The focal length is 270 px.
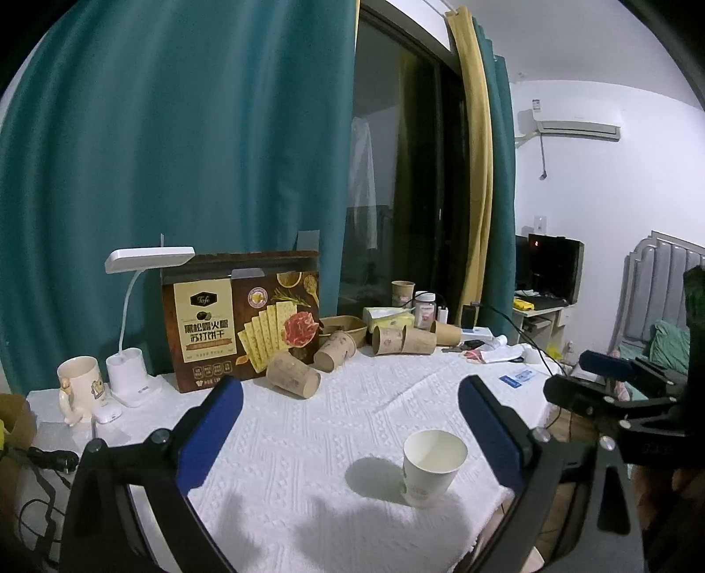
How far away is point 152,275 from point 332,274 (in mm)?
456

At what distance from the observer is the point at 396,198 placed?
143.6cm

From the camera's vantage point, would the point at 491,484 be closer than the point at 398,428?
Yes

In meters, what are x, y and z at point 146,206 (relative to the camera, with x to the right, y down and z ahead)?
(-0.417, -0.194, 0.415)

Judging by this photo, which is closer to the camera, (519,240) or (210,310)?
(210,310)

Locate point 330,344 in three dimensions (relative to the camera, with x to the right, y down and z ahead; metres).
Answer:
(-0.043, 0.096, 0.594)

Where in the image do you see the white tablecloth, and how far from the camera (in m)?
(308,423), 0.409 m

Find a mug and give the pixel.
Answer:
(79, 384)

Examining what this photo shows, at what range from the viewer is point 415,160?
1318 mm

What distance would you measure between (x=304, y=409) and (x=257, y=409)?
0.085 metres

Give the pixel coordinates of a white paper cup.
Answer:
[433,468]

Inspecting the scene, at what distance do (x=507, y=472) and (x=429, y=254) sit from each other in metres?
1.366

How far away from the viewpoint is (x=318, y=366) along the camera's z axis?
0.590m

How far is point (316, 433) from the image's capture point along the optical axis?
1.272 feet

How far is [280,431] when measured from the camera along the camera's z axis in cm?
38.2

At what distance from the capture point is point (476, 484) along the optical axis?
0.271 metres

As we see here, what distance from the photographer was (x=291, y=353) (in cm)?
58.3

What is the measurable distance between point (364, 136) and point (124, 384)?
68.98 inches

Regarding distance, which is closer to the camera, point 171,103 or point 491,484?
point 491,484

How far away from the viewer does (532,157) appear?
1678 millimetres
